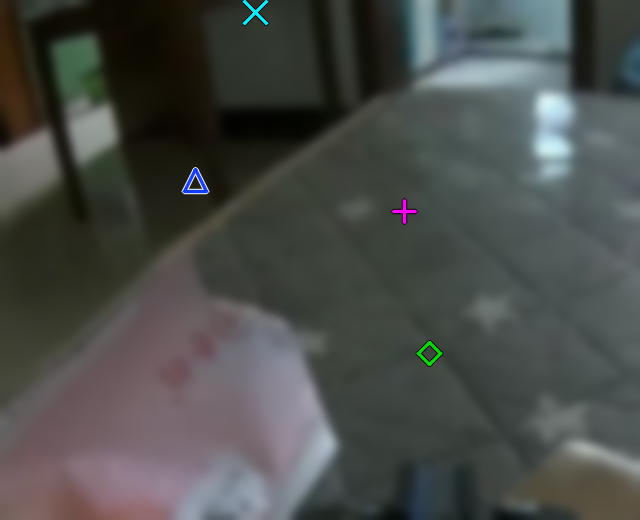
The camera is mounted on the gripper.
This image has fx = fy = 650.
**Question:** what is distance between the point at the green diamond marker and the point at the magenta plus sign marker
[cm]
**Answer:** 12.9

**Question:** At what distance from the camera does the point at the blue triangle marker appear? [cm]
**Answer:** 247.1

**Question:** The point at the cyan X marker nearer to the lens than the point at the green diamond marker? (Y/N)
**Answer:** N

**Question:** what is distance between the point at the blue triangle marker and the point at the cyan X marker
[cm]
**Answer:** 69.4

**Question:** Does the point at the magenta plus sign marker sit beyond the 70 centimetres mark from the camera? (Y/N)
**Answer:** N

